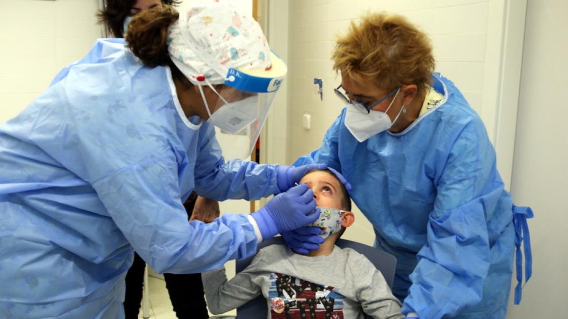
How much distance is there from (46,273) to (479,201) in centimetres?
113

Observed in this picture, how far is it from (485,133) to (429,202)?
26cm

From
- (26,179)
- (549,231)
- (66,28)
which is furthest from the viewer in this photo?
(66,28)

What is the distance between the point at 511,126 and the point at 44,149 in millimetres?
1783

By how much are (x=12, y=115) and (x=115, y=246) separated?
113 inches

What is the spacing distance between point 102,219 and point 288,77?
328 centimetres

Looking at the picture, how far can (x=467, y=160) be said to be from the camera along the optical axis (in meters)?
1.39

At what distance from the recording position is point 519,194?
7.14 ft

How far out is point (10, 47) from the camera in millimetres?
3600

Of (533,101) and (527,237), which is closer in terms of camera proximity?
(527,237)

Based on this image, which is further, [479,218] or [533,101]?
[533,101]

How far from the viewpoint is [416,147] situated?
1529 millimetres

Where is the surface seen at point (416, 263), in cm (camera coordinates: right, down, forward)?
(44, 35, 171)

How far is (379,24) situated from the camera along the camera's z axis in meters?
1.46

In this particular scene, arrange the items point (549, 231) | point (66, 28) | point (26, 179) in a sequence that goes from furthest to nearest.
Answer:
point (66, 28)
point (549, 231)
point (26, 179)

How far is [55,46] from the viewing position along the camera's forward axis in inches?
144

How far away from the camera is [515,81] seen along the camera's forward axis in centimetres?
208

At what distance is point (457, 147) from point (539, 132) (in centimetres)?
84

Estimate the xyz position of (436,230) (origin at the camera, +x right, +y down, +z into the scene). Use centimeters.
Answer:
(42, 20, 142)

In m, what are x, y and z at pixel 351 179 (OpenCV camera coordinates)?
(0.24, 0.07, 1.78)

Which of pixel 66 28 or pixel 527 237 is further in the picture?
pixel 66 28

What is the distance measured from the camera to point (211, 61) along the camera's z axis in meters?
1.25

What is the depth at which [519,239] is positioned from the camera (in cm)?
171
